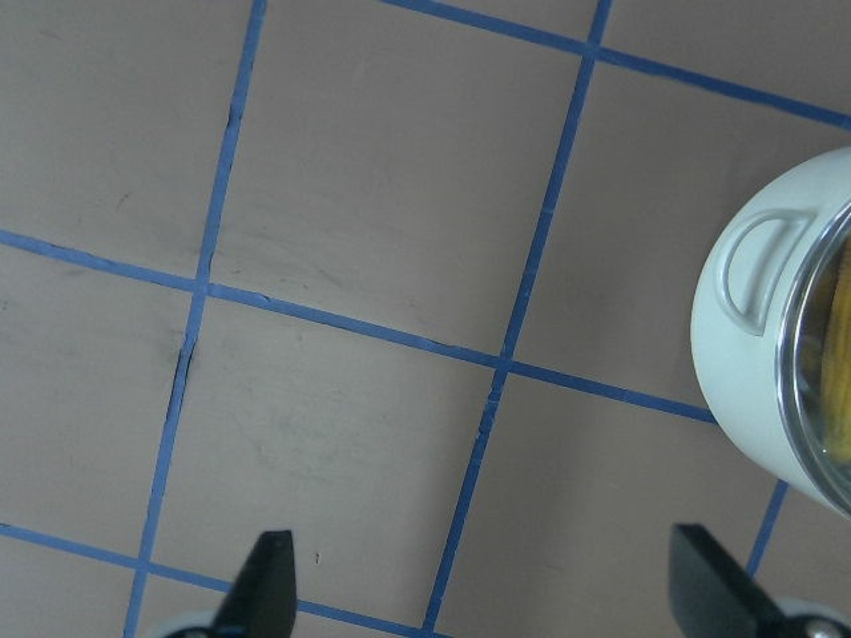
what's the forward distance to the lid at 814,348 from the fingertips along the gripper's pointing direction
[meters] 0.258 meters
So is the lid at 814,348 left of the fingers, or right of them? right
